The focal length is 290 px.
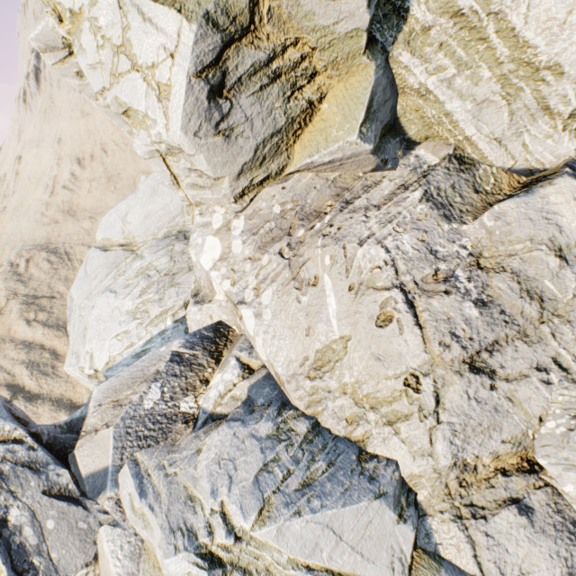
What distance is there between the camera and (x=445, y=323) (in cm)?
662

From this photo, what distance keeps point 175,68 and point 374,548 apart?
10.6 metres

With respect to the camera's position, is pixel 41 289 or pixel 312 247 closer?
pixel 312 247

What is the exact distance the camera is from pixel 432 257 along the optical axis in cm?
703

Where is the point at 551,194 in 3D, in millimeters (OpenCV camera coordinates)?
(6191, -2191, 6773)

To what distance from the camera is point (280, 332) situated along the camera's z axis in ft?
25.0

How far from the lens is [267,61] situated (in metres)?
6.89

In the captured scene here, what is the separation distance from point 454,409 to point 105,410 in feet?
28.4

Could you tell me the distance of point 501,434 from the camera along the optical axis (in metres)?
6.07

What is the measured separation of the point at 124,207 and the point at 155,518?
47.0 feet

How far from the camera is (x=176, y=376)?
8016 millimetres

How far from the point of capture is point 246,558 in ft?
17.6

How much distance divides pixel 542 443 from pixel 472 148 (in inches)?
279

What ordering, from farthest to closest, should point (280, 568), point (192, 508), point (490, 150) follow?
point (490, 150)
point (192, 508)
point (280, 568)

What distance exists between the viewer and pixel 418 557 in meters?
5.71

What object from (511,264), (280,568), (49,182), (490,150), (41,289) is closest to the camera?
(280,568)

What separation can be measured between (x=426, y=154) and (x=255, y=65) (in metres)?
4.99

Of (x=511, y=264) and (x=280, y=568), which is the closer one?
(x=280, y=568)

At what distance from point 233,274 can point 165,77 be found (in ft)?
16.1

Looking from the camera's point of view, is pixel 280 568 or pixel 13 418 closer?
pixel 280 568

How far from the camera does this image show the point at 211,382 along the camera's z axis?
7.82m

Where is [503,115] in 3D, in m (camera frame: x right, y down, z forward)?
(5.22, -4.18, 6.98)

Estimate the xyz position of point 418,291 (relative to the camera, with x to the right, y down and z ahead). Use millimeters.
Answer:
(3094, 74, 6805)
